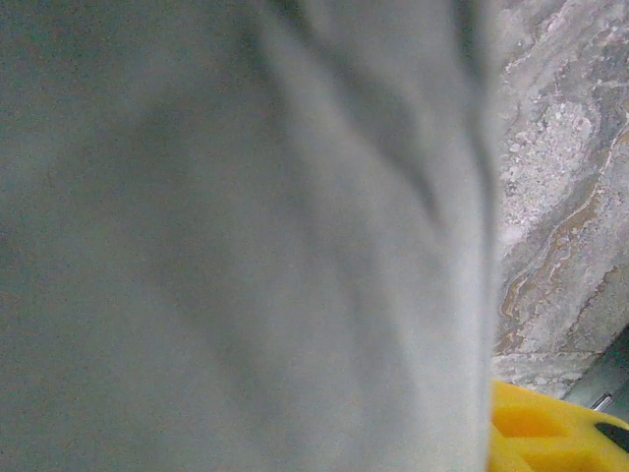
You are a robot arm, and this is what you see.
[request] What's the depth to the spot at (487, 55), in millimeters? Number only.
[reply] 136
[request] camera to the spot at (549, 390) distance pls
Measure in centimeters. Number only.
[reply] 28.1
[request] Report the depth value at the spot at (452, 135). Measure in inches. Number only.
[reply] 5.8
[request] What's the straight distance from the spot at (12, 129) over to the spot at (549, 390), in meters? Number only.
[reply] 0.340
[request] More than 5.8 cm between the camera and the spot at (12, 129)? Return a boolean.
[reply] true
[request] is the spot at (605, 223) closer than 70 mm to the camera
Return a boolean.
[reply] false
